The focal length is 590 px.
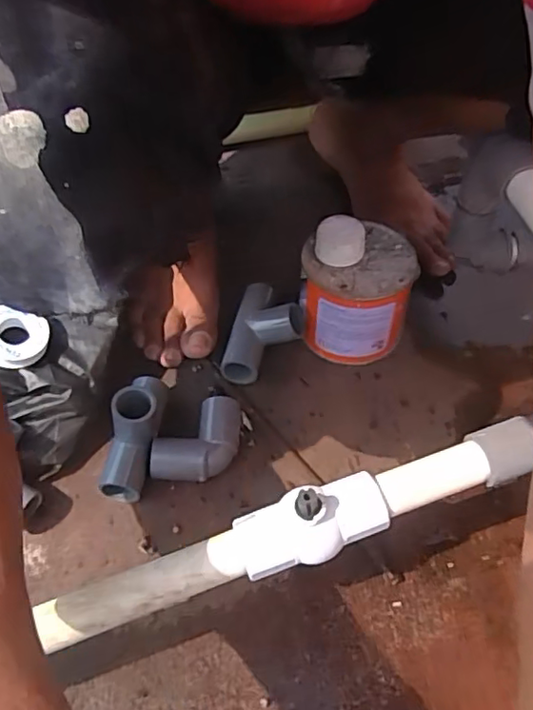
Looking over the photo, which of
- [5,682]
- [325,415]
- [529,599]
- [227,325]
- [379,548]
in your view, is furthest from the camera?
[227,325]

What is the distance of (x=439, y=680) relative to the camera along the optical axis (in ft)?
1.29

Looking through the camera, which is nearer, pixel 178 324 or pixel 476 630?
pixel 476 630

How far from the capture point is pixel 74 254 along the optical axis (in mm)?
218

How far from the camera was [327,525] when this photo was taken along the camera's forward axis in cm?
34.3

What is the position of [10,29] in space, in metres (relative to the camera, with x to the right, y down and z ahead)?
(-0.081, -0.103, 0.182)

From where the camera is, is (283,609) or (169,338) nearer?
(283,609)

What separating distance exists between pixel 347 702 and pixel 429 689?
0.05m

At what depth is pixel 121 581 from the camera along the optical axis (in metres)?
0.34

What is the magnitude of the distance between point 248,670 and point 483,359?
0.34 metres

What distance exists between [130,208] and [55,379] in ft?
0.93

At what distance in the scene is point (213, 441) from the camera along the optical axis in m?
0.47

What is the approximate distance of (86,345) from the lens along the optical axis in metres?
0.49

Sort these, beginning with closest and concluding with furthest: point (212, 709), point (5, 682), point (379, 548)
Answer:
point (5, 682)
point (212, 709)
point (379, 548)

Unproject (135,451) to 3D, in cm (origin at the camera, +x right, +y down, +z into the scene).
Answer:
(-10.4, 7.6, 46.6)

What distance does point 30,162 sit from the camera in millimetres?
192

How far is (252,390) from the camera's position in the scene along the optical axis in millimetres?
528

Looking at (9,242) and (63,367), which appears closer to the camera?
(9,242)

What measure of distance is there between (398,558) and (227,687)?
14.8cm

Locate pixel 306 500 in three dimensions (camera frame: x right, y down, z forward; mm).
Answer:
(22, 80, 329)

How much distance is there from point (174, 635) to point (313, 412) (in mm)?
205

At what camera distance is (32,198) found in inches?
7.84

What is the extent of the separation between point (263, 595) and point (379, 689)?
3.72 inches
